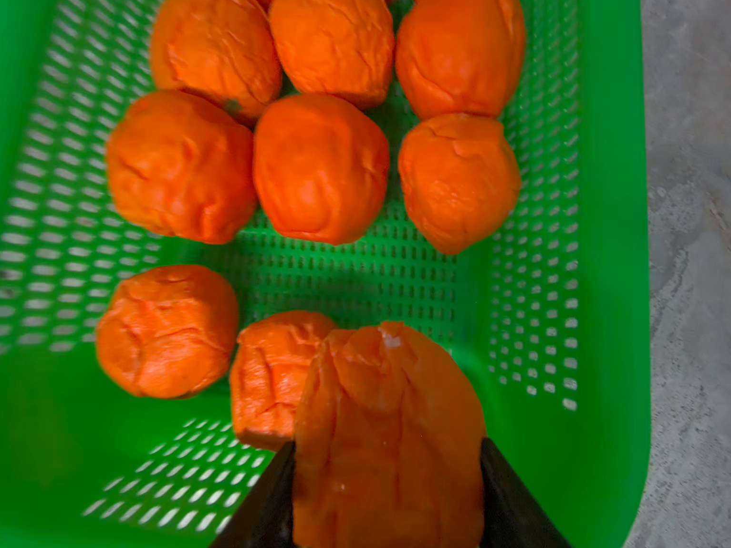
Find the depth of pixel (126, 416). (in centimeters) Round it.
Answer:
17 centimeters, roughly.
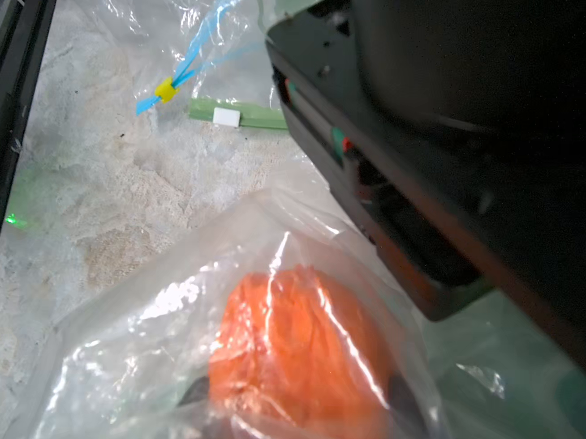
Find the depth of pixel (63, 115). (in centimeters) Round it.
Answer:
23 centimeters, roughly.
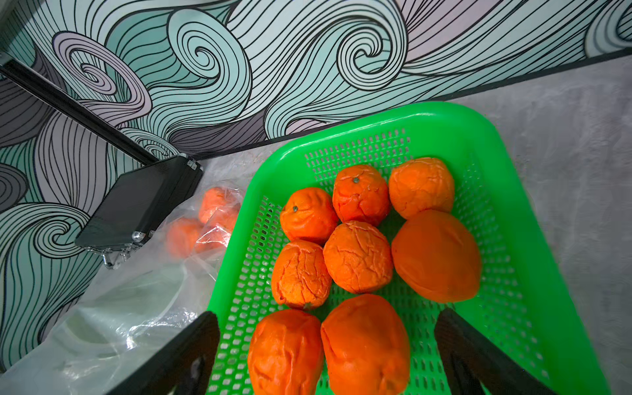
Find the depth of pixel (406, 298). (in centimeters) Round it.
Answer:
23 centimeters, roughly.
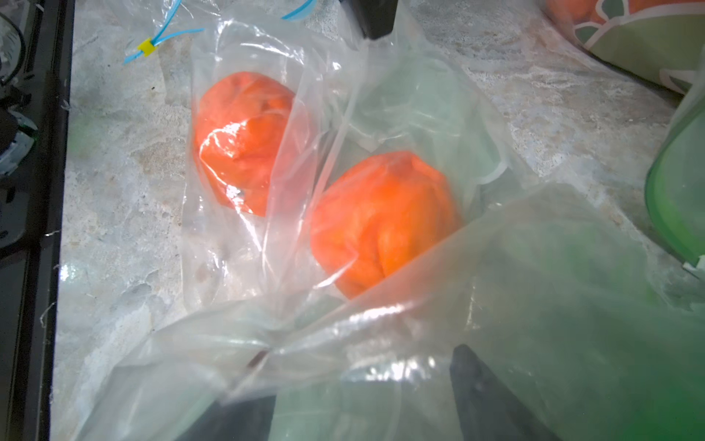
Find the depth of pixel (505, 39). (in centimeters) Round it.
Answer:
23 centimeters, roughly.
